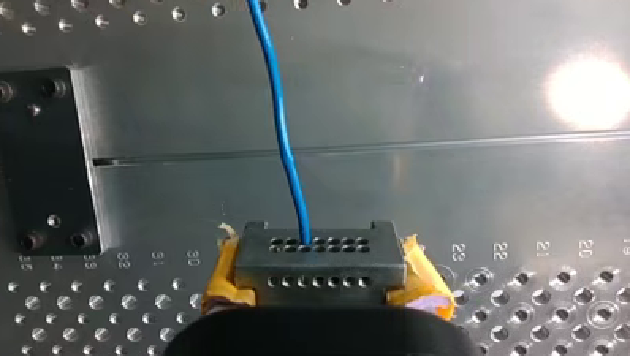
**Question:** How far does the point at (605, 242) lie from the point of view of this shot?
**Answer:** 23.1 centimeters.

**Question:** So how far away from us is the point at (144, 128) in this picture?
**Answer:** Its depth is about 24.7 centimeters.

**Question:** Can you tell how far the point at (258, 204) is from the camera?
**Answer:** Somewhere near 24.8 centimeters.

**Question:** Kindly provide the distance between the point at (144, 128) and the point at (406, 40).
**Answer:** About 13.8 centimeters.

**Question:** How far apart, point to point, are the point at (581, 147) and the point at (258, 204)?
**Answer:** Straight line: 15.8 centimeters.

